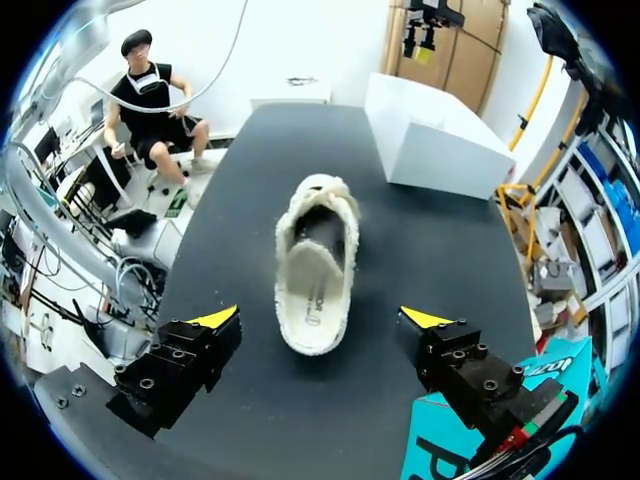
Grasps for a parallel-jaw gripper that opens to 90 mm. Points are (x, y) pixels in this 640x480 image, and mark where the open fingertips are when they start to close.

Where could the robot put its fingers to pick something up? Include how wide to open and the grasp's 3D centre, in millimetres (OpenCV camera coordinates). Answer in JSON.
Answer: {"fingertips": [[275, 268], [354, 274]], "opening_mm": 90, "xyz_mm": [-6, 39, 232]}

